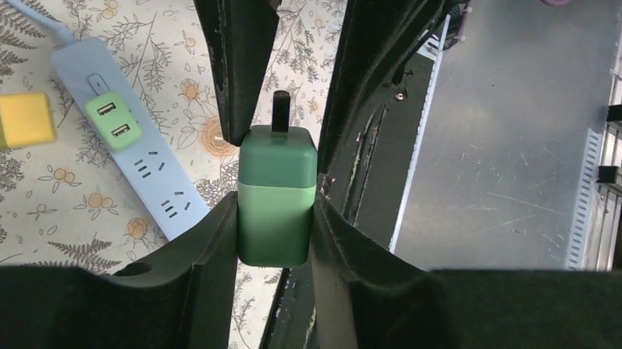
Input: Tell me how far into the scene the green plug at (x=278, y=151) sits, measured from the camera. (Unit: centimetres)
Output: Around 12.1 centimetres.
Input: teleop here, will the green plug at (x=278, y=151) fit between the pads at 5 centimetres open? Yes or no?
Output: yes
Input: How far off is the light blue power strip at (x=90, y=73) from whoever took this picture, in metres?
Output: Looks like 0.300 metres.
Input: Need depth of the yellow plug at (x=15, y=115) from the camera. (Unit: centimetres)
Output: The depth is 28.0 centimetres.
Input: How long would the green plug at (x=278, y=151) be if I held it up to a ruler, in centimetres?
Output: I make the green plug at (x=278, y=151) about 6.2 centimetres.
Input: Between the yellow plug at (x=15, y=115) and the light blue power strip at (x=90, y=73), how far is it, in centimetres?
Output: Roughly 6.3 centimetres.
